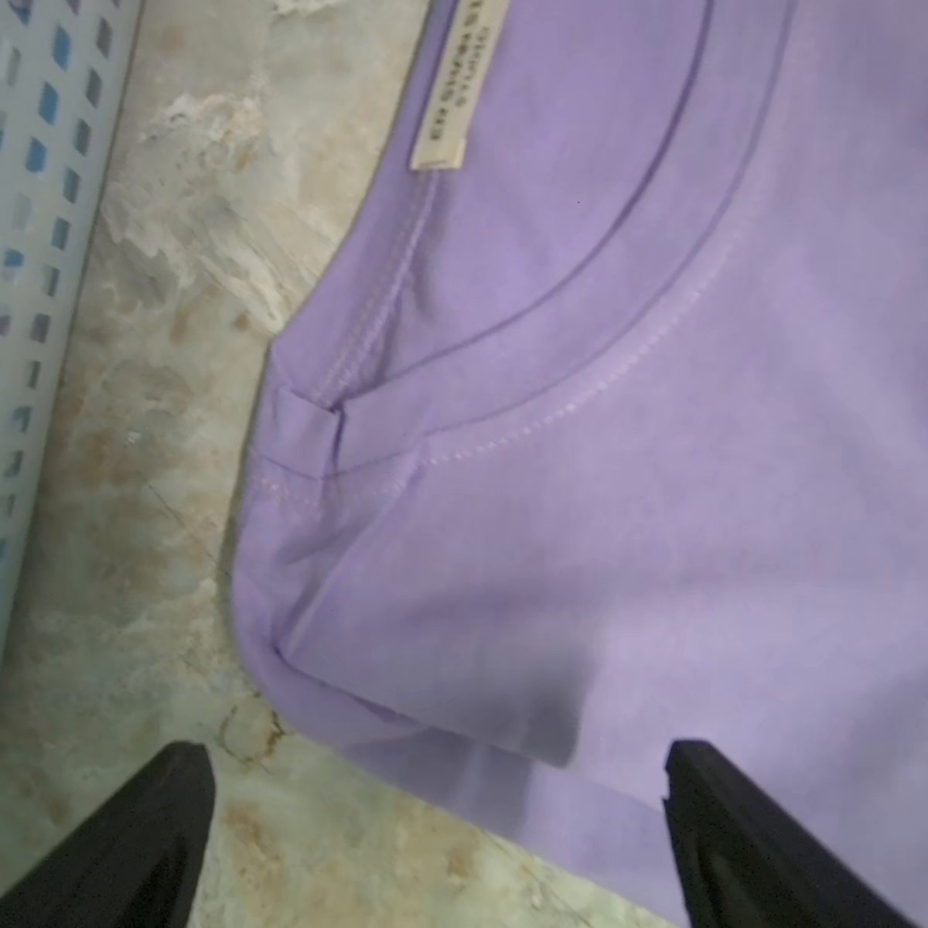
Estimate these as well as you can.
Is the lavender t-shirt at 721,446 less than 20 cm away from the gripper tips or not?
Yep

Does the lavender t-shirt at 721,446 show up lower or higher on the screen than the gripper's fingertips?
Higher

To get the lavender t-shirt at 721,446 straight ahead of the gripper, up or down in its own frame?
Up

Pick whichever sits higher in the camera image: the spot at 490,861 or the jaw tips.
The jaw tips

